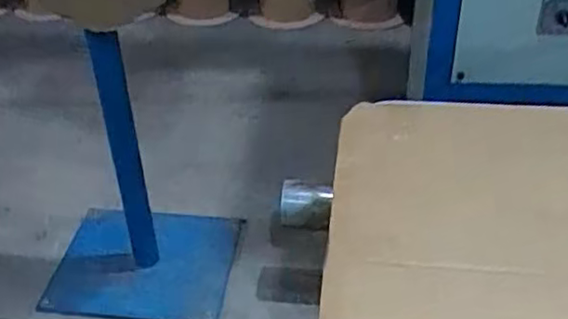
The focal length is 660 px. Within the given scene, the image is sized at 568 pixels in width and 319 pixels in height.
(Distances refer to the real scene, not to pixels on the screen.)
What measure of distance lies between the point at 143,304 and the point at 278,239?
38.9 cm

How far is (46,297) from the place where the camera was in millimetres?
1612

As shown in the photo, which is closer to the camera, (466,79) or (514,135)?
(514,135)

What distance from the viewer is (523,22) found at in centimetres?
142.8

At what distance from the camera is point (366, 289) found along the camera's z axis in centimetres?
64.9

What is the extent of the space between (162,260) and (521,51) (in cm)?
99.1

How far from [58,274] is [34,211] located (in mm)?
249

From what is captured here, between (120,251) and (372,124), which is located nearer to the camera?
(372,124)

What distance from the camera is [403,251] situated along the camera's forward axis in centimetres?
69.4

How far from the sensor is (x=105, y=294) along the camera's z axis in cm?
161.9

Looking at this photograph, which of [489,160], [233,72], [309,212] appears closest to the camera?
[489,160]

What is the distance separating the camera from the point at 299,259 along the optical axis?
5.563ft

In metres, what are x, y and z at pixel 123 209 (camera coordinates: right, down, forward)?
(-0.441, 0.138, 1.804)

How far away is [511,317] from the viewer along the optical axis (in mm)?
636

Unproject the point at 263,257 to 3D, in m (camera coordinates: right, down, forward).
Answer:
(-0.054, 0.258, 1.749)

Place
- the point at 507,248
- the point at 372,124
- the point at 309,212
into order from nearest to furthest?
the point at 507,248, the point at 372,124, the point at 309,212

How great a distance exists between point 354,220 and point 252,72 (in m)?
1.849

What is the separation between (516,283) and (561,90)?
90.2 centimetres

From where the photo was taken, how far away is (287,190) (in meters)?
1.499

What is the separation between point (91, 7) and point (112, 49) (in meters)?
0.101

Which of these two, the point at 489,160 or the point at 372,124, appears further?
the point at 372,124

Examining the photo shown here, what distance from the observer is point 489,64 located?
1.481m

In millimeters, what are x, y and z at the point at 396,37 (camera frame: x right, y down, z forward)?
(465, -505, 2781)
